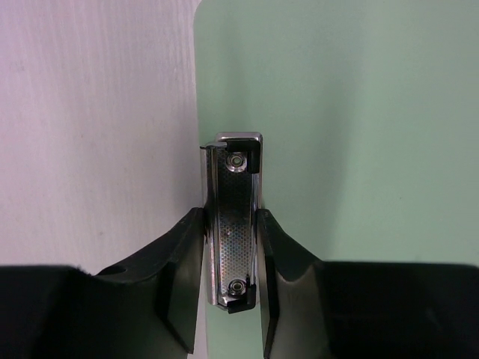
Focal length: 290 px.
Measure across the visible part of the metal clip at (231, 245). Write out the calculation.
Actual span ≈ 9.3 cm
Edge pixels: (231, 132), (231, 313)
Apparent span = 313 - 132 = 181 px
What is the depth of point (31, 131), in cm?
14.1
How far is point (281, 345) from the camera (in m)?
0.072
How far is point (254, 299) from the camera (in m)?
0.153
